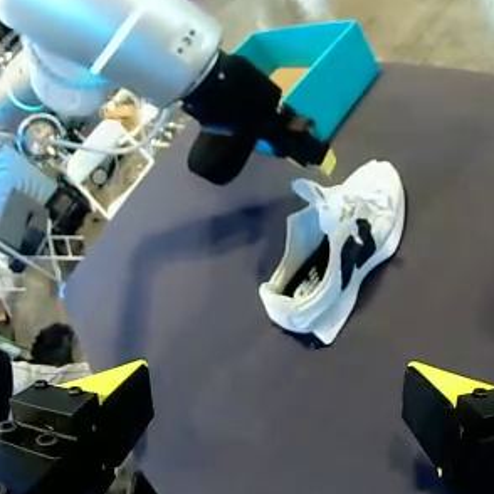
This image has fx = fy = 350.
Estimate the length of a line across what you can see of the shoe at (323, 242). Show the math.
Actual size ≈ 13.9 cm
Endpoints: (288, 231), (382, 261)
Apparent size = √((382 − 288)² + (261 − 231)²) = 99 px
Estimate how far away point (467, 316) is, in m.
0.387
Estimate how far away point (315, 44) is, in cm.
75.7
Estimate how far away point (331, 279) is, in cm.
42.7
